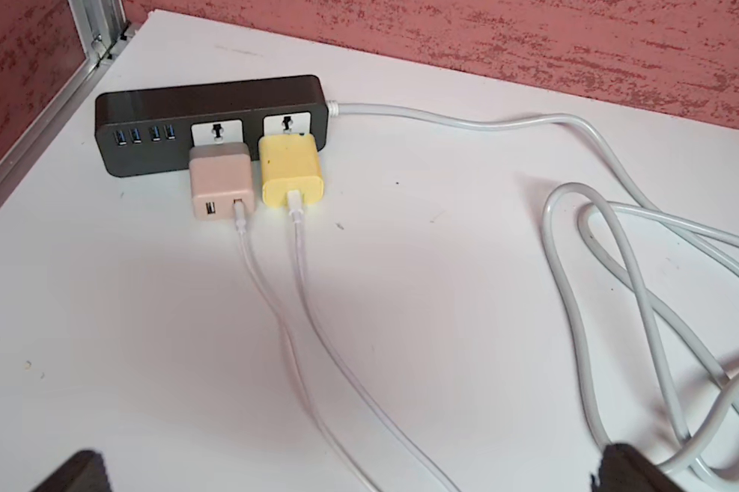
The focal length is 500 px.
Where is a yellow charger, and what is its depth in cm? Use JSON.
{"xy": [291, 170], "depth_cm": 35.2}
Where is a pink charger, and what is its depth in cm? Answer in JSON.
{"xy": [221, 183], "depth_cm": 33.9}
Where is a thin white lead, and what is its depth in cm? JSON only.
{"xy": [299, 253], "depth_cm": 33.8}
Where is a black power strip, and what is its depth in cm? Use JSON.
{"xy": [210, 105], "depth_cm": 35.0}
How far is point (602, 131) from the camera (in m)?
0.46
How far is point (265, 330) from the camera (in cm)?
30.6
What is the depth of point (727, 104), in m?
0.46
